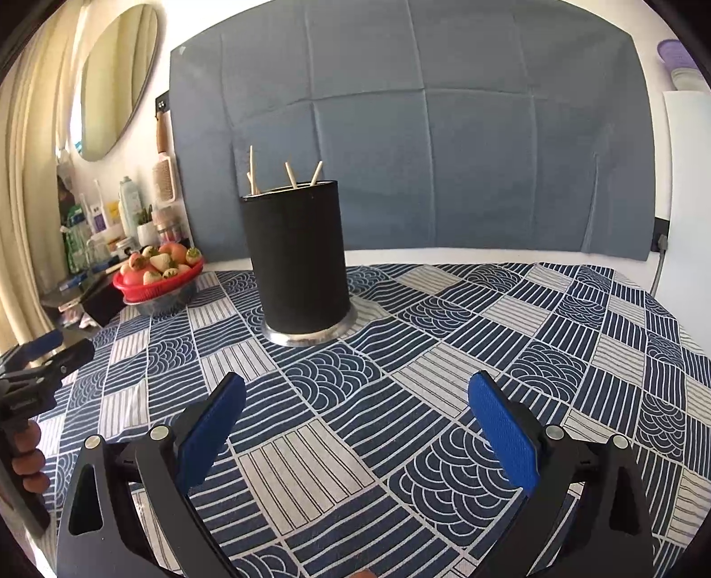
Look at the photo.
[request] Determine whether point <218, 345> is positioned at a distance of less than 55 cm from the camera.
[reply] Yes.
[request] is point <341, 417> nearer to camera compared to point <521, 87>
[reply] Yes.
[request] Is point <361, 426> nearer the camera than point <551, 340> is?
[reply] Yes.
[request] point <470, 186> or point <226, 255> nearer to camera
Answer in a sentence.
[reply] Of point <226, 255> and point <470, 186>, the one nearer the lens is point <470, 186>.
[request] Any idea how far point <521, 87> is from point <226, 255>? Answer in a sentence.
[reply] The 3D distance between point <521, 87> and point <226, 255> comes to 74.3 cm.
